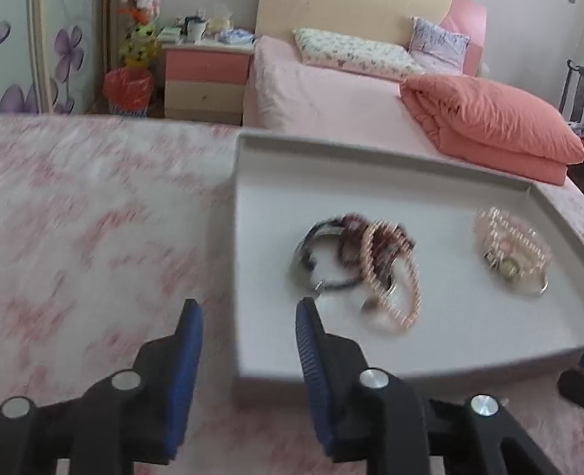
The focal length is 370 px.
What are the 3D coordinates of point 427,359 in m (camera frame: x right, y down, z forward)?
(0.081, 0.071, 0.200)

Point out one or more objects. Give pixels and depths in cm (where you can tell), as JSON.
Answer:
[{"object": "pink bed", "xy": [342, 96], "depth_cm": 139.0}, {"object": "nightstand", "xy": [205, 72], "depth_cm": 172.9}, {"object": "white tray", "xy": [372, 154], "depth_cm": 31.5}, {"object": "pink bead bracelet", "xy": [396, 290]}]

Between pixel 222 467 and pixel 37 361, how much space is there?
10.4 cm

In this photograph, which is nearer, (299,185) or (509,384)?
(509,384)

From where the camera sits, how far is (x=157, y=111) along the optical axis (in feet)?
6.190

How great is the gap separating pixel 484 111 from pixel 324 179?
106.5cm

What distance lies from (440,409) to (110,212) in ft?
0.779

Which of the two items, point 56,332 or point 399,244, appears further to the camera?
point 399,244

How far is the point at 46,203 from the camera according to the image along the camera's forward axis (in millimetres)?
232

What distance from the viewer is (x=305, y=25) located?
6.145ft

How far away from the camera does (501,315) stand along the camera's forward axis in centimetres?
23.7

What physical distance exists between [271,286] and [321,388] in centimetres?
13.9

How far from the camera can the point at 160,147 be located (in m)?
0.317

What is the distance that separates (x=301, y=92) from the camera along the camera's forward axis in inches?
52.87

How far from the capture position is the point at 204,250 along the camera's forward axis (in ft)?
0.763

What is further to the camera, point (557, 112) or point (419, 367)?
point (557, 112)

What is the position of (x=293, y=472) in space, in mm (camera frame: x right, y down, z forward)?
(3, 103, 141)

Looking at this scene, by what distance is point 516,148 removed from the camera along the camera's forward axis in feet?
3.696
